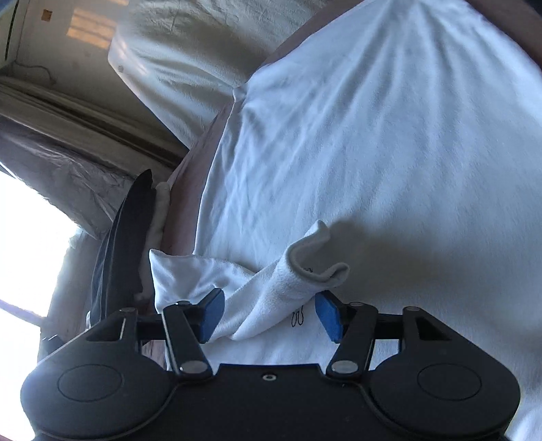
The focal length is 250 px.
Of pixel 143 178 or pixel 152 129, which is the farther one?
pixel 152 129

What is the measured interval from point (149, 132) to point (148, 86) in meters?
0.43

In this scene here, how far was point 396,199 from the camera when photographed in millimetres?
155

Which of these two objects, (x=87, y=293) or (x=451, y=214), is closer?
(x=451, y=214)

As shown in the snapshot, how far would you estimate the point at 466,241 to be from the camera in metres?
0.11

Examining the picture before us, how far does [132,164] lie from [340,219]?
127.5 cm

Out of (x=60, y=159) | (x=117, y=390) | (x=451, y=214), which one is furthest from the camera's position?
(x=60, y=159)

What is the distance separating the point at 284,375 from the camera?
0.173ft

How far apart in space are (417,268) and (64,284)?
4.657 ft

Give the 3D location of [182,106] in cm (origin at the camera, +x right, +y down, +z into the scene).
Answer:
(-33.2, -43.2, 84.5)

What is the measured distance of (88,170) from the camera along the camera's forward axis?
1.01 metres

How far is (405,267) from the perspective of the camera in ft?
0.44

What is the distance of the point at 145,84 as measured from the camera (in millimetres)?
786

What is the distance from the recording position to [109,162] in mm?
1071

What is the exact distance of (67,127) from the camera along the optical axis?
0.91 m

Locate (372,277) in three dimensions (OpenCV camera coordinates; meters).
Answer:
(0.064, 0.036, 0.148)

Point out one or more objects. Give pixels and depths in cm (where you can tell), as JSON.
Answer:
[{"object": "bright window", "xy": [21, 237]}, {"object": "white shirt", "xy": [357, 142]}, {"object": "dark strip", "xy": [124, 245], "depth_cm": 51.0}]

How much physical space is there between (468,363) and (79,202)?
141.4 centimetres
